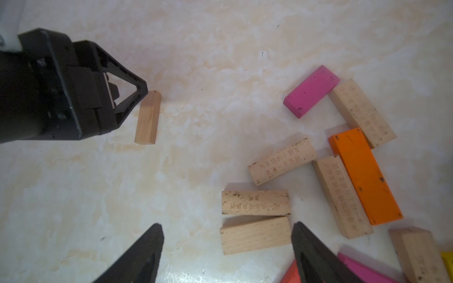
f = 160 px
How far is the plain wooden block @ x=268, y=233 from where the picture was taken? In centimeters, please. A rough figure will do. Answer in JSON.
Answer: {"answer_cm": 17}
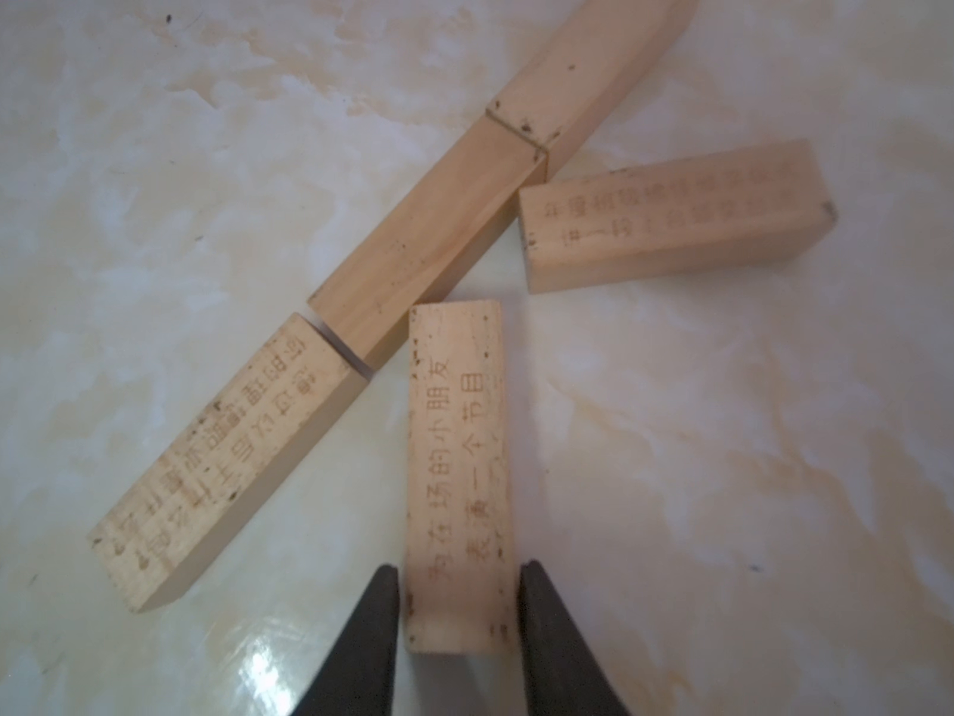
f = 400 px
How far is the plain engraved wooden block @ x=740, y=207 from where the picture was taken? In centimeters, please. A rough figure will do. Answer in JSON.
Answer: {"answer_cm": 10}
